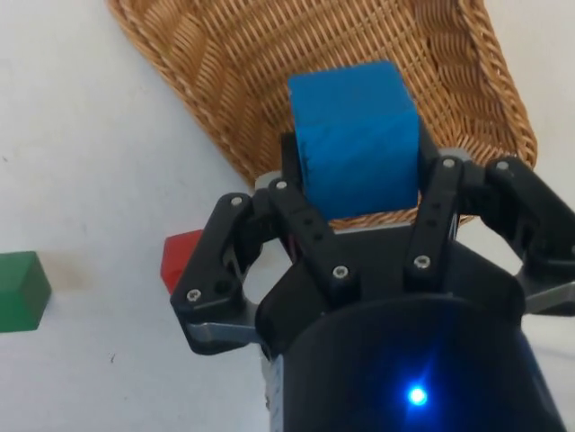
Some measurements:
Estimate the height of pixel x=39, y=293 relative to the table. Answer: 1.0 in
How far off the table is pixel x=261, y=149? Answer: 1.6 in
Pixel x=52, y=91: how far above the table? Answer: 0.0 in
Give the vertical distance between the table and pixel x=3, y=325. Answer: 2.0 in
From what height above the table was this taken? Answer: 15.6 in
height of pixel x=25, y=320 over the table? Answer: 2.0 in
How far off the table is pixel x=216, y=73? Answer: 1.3 in
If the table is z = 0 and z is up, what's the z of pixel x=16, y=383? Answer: 0.0 in
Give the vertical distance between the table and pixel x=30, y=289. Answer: 1.4 in
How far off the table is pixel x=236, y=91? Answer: 1.0 in
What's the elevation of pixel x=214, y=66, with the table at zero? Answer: 1.2 in
